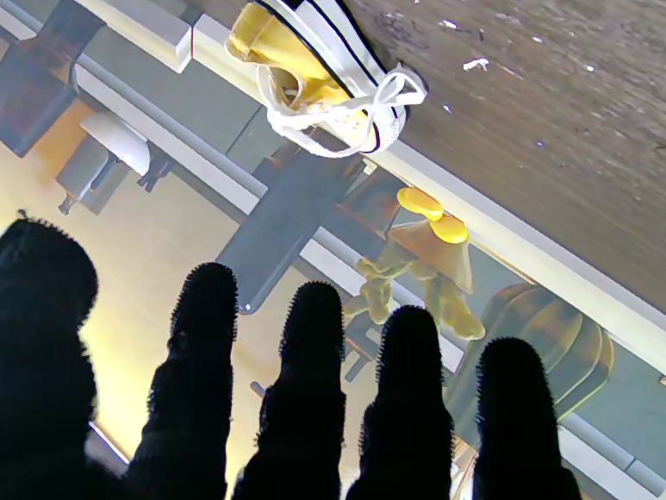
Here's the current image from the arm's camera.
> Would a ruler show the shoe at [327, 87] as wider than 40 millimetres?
yes
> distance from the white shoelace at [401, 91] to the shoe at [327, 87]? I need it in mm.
The shoe at [327, 87] lies at a distance from the white shoelace at [401, 91] of about 62 millimetres.
